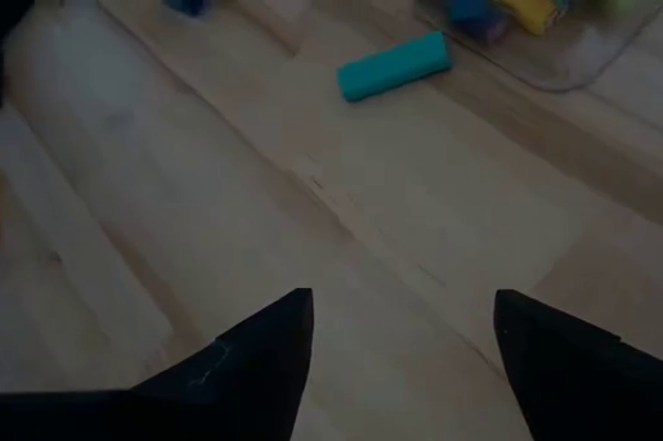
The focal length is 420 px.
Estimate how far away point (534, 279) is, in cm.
23.6
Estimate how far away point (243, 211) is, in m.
0.308
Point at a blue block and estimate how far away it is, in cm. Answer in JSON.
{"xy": [397, 66], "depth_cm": 28.0}
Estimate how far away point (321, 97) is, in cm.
31.0
